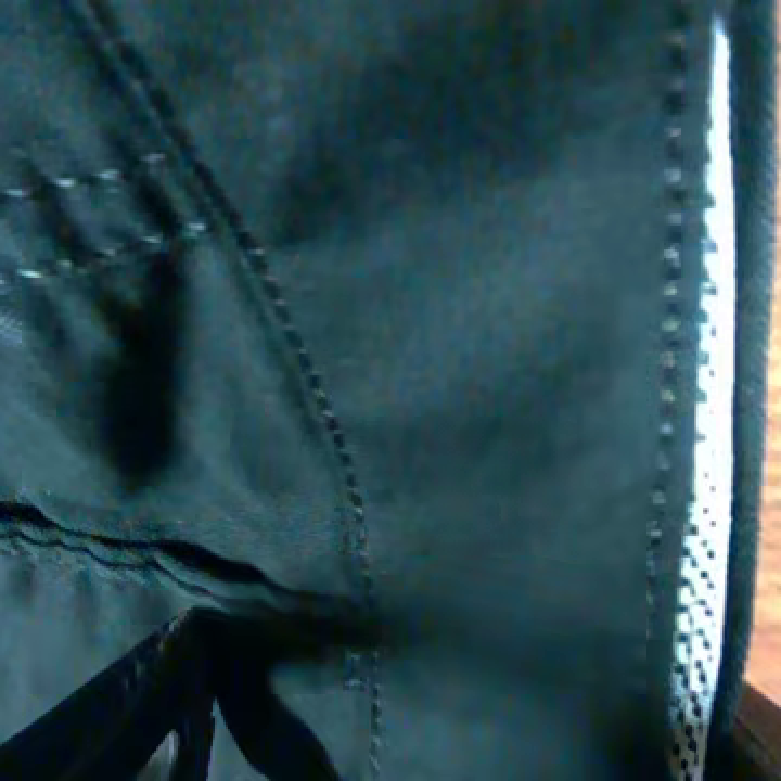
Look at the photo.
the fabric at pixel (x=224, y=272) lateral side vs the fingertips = left
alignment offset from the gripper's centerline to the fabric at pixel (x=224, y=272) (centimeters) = 3.0 to the left, 4.4 up
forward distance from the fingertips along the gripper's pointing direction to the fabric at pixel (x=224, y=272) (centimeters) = 2.7
